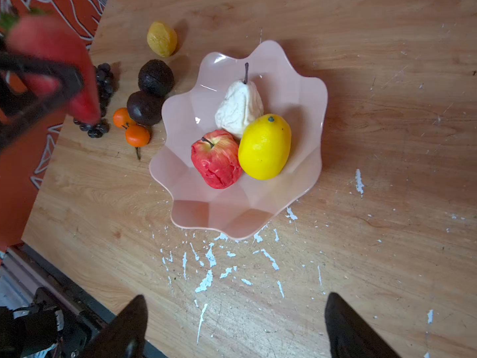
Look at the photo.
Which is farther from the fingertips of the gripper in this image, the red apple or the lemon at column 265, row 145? the red apple
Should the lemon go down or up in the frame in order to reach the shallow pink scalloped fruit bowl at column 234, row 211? down
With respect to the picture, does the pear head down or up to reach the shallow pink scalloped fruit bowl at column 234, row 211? down
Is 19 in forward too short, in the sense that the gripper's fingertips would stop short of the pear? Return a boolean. false
